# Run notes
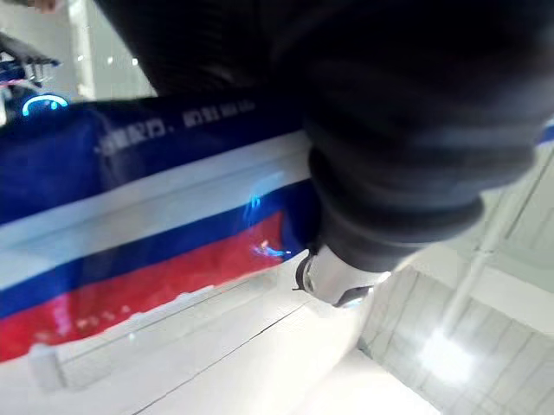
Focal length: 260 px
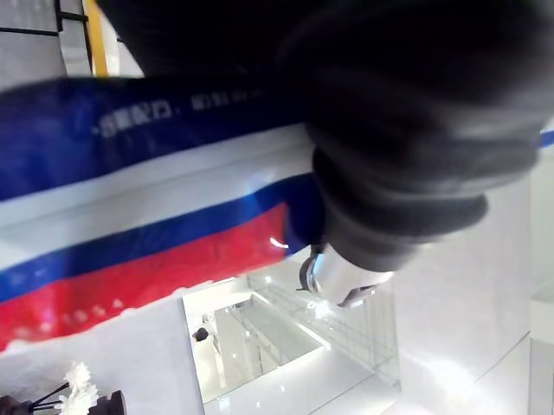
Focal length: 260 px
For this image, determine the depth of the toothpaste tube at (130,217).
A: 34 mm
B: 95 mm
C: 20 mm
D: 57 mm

D

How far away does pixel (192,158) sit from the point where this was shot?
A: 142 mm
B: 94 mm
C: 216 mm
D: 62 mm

D

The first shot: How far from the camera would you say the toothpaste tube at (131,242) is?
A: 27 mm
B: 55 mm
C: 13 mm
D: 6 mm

B

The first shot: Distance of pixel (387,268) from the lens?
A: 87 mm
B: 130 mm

A

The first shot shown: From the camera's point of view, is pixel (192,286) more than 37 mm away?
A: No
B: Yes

B

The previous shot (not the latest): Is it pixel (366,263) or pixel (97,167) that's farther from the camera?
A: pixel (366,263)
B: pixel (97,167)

A

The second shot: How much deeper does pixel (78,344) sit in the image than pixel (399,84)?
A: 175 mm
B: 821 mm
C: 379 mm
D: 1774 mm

C

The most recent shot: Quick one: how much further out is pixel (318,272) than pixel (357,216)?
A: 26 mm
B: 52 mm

A

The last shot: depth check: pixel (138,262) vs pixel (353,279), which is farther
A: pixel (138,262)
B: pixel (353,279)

B

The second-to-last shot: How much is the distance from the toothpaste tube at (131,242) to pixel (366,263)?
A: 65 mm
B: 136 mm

A

